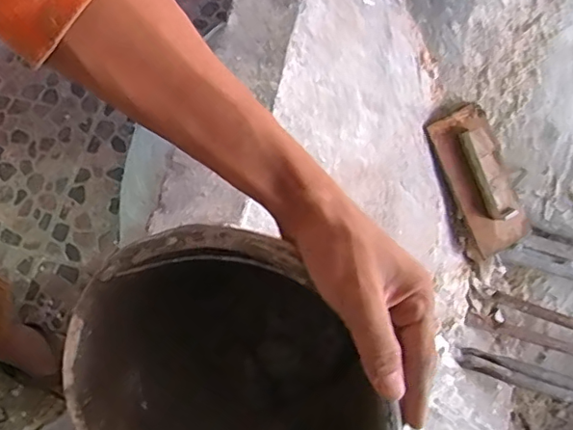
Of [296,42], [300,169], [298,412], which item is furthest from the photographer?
[296,42]

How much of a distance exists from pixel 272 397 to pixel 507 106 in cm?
65.3

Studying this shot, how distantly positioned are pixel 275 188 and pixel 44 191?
92.6 centimetres

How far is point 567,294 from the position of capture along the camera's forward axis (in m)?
1.045

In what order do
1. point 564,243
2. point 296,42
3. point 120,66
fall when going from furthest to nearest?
point 564,243, point 296,42, point 120,66

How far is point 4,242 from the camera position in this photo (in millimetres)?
1048

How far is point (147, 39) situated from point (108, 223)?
0.874 m

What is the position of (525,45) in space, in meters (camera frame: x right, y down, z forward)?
(0.375, -0.267, 0.886)

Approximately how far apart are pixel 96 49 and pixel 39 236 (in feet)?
2.925

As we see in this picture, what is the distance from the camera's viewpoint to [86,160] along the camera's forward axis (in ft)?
3.736

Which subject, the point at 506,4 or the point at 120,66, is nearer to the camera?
the point at 120,66

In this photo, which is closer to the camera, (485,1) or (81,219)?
(485,1)

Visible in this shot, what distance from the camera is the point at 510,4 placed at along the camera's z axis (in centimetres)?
86.2

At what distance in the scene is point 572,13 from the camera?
858 millimetres

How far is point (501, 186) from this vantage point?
2.982ft

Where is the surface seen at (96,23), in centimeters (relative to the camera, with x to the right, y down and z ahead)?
(-9.6, -9.7, 26.9)

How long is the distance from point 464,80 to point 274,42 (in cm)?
35.6

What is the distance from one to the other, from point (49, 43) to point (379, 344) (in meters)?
0.238

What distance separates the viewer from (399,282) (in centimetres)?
33.0

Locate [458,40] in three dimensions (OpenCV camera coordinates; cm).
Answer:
(27.4, -27.9, 89.1)

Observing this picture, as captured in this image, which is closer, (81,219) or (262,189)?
(262,189)

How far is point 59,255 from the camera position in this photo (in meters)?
1.051

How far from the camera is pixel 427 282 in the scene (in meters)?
0.335
